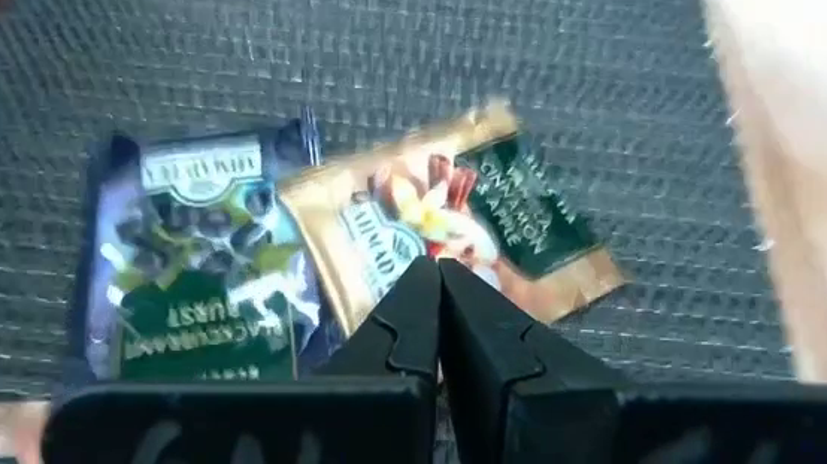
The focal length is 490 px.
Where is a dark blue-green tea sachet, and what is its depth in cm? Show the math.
Pixel: (199, 299)
Endpoints: (86, 249), (304, 244)
Size in pixels = √((304 - 86)² + (249 - 244)²) = 218 px
Actual size ≈ 5.8 cm
Distance = focal length × actual size / size in pixels = 490 × 5.8 / 218 = 13.0 cm
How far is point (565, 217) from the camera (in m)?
0.139
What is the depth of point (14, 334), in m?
0.119
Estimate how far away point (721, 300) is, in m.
0.130
